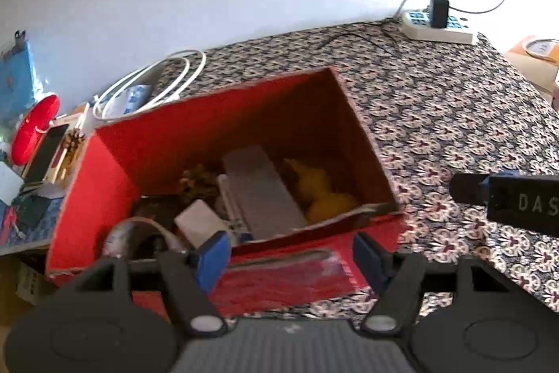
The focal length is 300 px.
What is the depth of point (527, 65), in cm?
52.8
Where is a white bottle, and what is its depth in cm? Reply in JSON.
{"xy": [198, 223], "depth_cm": 29.9}
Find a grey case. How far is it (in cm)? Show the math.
Position in the image: (262, 191)
Edges: (237, 207), (282, 180)
Apparent span = sqrt((282 - 237)^2 + (207 - 180)^2) = 52 px
Actual span ≈ 5.5 cm
Depth = focal length * actual span / apparent span = 300 * 5.5 / 52 = 31.7 cm
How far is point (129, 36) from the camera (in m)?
0.59
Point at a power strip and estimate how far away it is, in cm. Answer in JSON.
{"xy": [440, 35], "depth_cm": 52.9}
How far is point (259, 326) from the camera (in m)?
0.06
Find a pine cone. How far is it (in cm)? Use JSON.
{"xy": [198, 179], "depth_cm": 33.6}
